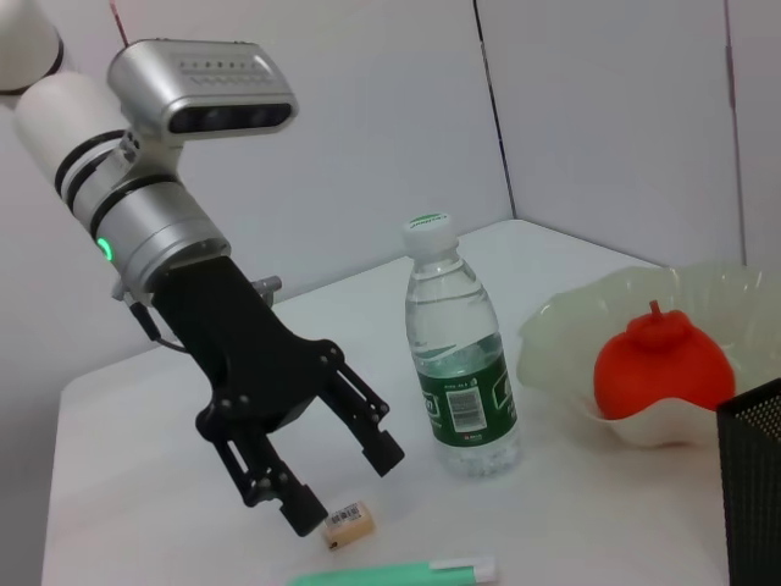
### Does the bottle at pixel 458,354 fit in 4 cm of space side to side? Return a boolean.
false

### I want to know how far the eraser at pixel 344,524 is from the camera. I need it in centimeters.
Estimated at 47.0 cm.

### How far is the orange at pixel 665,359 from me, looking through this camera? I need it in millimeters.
Looks like 476 mm.

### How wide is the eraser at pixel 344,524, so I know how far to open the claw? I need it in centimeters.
Something like 2.1 cm.

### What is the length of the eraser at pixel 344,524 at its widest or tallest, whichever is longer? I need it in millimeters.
Maybe 32 mm.

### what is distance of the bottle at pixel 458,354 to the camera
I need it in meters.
That's 0.464 m.

